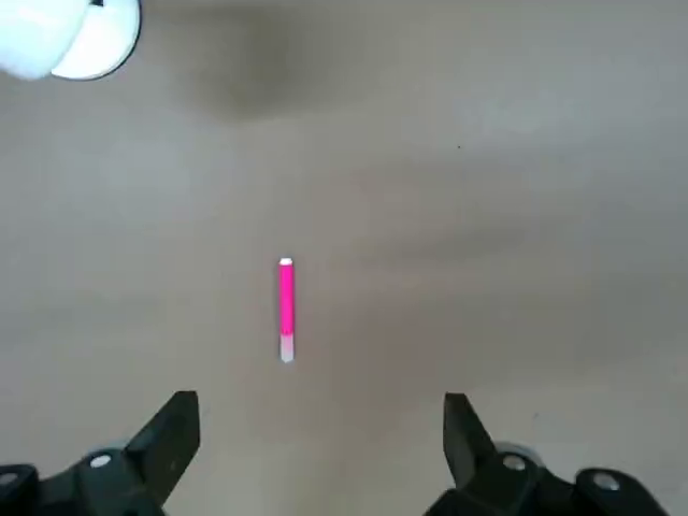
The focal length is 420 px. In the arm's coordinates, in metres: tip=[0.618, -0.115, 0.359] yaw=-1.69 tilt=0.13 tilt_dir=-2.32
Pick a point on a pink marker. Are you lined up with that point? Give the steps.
Pink marker: at (285, 263)
Going straight down, the gripper lands at: (312, 245)
Error right in the image ≈ -0.034 m
Error up in the image ≈ -0.021 m
Image right, in the arm's axes = (cos(yaw), sin(yaw)) = (cos(-1.69), sin(-1.69)) = (-0.119, -0.993)
Image up, in the arm's axes = (-sin(yaw), cos(yaw)) = (0.993, -0.119)
Move = error right × image right + error up × image up = -0.034 × (-0.119, -0.993) + (-0.021) × (0.993, -0.119) = (-0.017, 0.036) m
Goal = tip + move = (0.618, -0.115) + (-0.017, 0.036) = (0.601, -0.079) m
Length of the move = √((-0.017)² + 0.036²) = 0.040 m
Lined up (within 0.02 m)? 0.040 ≥ 0.02, so no
